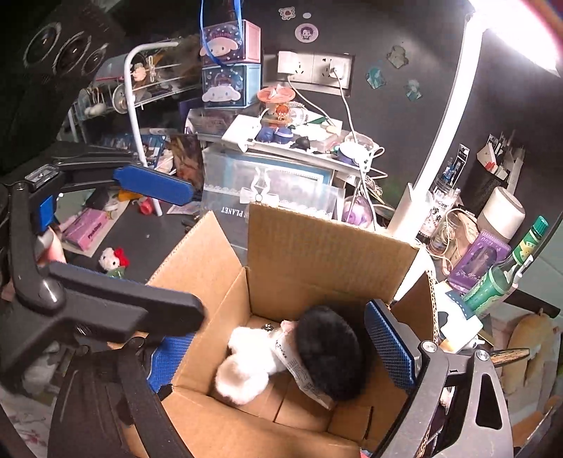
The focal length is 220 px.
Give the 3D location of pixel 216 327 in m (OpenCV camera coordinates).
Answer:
(-0.061, 0.083, 0.189)

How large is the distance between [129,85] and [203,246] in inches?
13.25

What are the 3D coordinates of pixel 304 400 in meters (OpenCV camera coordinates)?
(0.028, 0.189, 0.204)

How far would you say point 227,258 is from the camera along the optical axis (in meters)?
0.191

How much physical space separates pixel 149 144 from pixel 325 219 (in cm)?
44.6

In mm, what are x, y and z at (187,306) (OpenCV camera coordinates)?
(-29, 20, 60)

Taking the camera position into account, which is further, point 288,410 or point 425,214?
point 425,214

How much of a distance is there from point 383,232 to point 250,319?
29.3 centimetres

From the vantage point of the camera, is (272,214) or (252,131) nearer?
(272,214)

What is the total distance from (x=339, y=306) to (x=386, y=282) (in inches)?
2.26

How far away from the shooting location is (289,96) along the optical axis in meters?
0.328

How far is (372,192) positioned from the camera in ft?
1.497

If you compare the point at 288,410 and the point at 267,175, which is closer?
the point at 288,410

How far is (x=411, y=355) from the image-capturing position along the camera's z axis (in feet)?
0.212

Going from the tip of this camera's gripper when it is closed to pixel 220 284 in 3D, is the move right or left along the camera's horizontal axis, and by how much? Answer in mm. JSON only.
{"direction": "left", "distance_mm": 55}

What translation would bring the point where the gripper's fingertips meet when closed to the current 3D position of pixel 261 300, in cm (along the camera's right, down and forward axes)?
(-2.4, 3.5, 12.0)

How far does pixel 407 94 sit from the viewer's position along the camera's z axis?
1.015 ft

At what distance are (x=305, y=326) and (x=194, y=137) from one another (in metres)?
0.398

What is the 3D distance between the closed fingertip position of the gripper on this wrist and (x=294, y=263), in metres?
0.072

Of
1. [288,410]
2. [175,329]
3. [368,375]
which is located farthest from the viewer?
[288,410]

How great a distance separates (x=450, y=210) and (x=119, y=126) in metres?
0.954

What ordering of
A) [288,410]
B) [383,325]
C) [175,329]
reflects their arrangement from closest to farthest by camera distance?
[175,329] → [383,325] → [288,410]

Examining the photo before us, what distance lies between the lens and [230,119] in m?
0.336

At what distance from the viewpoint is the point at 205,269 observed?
0.166 meters

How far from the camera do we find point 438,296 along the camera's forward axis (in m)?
0.247

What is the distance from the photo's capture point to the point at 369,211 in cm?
38.2

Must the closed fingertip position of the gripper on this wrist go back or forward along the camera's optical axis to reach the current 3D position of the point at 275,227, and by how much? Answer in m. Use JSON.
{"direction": "forward", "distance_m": 0.054}
